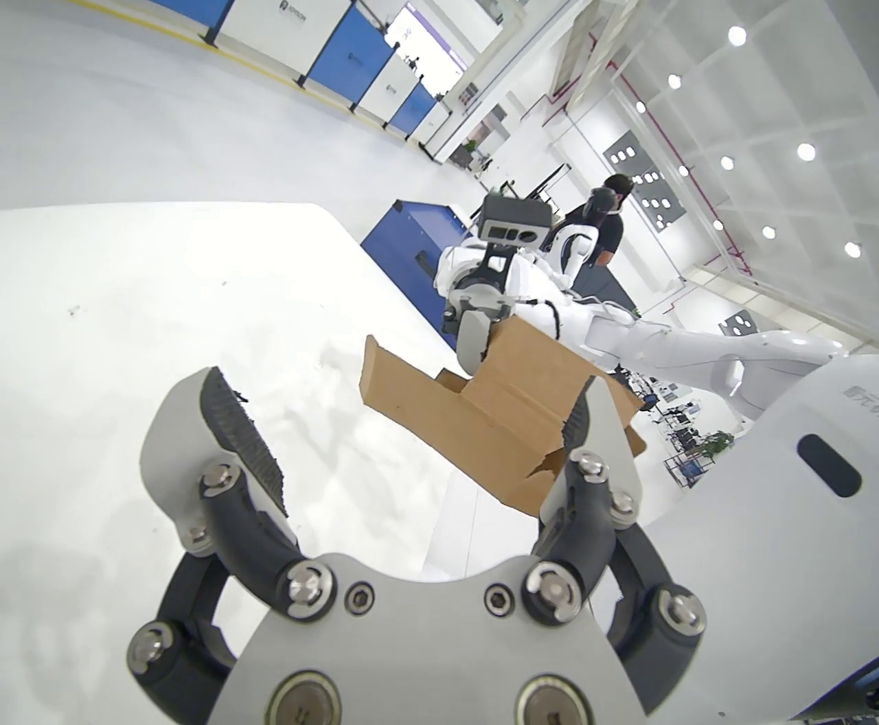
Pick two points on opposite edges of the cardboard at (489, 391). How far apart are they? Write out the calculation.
Physical size ≈ 12.8 cm
Opposite edges: (443, 456), (536, 328)
Apparent size = √((536 − 443)² + (456 − 328)²) = 158 px
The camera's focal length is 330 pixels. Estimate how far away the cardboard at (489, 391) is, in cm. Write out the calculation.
Depth = focal length × physical size / apparent size = 330 × 12.8 / 158 = 26.7 cm
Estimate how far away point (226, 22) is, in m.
2.550
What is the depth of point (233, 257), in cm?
48.0
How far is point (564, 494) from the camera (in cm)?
8.4
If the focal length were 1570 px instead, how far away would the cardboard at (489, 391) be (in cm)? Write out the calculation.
Depth = focal length × physical size / apparent size = 1570 × 12.8 / 158 = 127.2 cm
